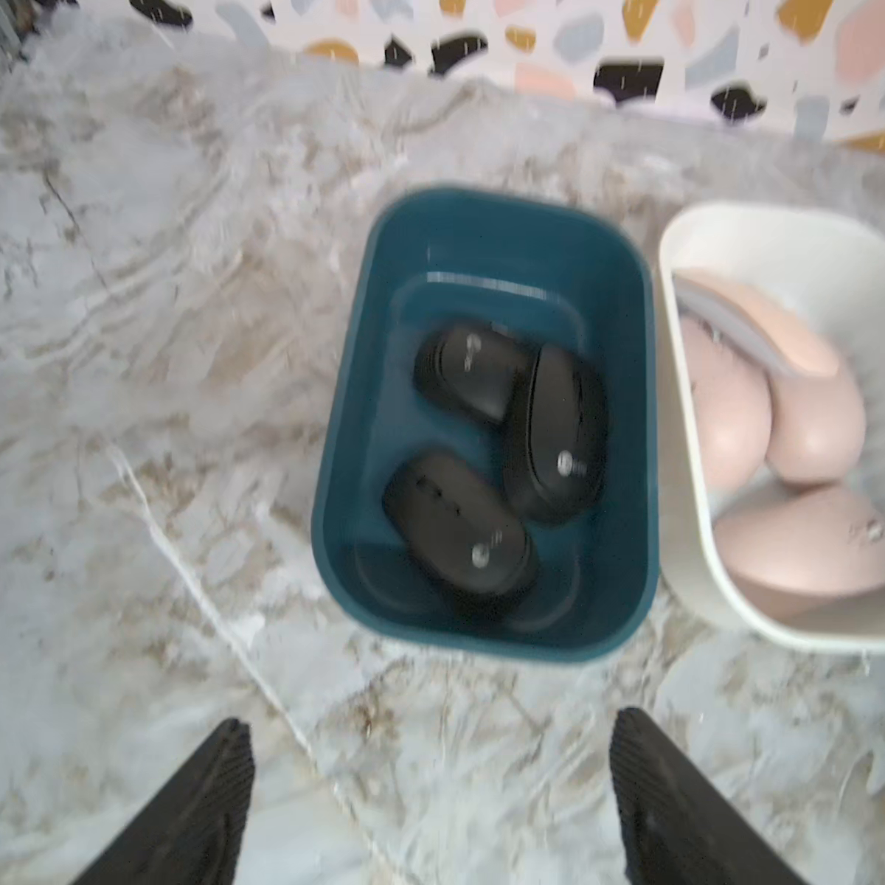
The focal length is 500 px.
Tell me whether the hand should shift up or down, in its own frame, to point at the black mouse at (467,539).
down
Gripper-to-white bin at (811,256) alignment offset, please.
25.5 centimeters right, 5.4 centimeters up
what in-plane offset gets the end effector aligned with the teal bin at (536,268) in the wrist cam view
7.6 centimeters right, 4.6 centimeters up
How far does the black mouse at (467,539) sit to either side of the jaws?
2.4 centimeters right
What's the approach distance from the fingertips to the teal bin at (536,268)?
28.2 centimeters
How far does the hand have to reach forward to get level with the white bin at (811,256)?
28.2 centimeters
